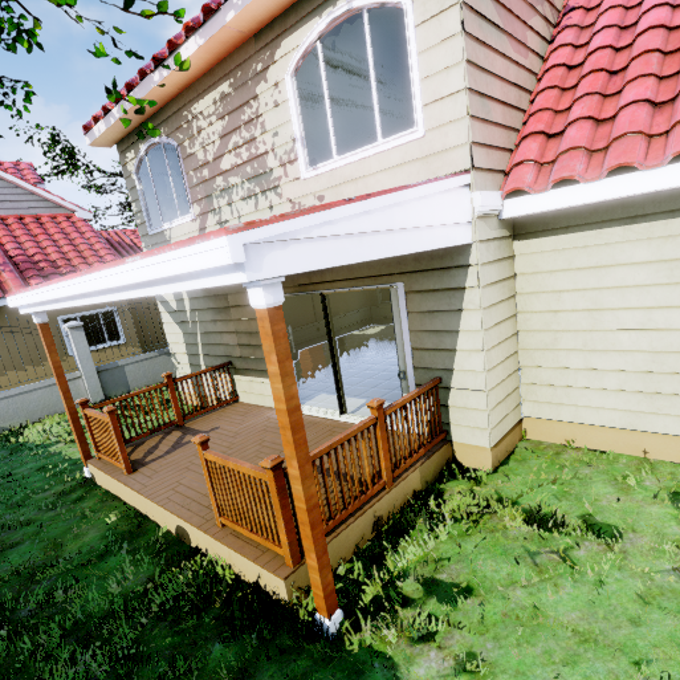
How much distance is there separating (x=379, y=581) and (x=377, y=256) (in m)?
2.88

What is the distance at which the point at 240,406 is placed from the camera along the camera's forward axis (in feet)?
27.9

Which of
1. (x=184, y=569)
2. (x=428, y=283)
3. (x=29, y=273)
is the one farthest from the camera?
(x=29, y=273)

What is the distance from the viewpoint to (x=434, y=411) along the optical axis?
5.41 m

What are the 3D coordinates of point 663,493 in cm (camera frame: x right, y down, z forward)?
(342, 164, 439)

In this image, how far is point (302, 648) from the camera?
3.13 meters

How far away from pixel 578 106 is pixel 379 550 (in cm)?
539

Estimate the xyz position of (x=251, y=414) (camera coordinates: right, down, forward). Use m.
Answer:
(-1.68, 1.43, 7.92)

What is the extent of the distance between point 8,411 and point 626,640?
13.1 m

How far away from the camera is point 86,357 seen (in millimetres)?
11941

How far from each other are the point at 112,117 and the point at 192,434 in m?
6.26

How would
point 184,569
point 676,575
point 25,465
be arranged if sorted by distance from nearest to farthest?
point 676,575 < point 184,569 < point 25,465

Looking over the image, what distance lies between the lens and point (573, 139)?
4.79 meters

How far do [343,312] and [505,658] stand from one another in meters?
12.6

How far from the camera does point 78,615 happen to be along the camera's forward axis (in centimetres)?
379

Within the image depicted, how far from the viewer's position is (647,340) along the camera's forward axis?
15.9 feet

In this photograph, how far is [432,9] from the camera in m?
4.58

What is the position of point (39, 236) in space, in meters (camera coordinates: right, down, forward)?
(-11.17, -3.75, 16.02)

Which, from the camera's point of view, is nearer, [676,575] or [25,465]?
[676,575]

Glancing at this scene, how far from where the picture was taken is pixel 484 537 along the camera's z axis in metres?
4.00

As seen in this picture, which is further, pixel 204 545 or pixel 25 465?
pixel 25 465

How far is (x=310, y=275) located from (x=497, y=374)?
122 inches

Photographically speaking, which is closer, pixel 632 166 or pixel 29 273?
pixel 632 166
